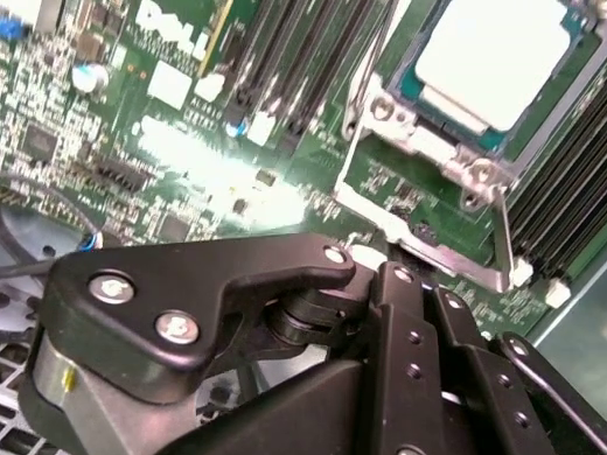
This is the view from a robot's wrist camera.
### will need to grip the chip located at 39,145, how wide is it
0.5 inches

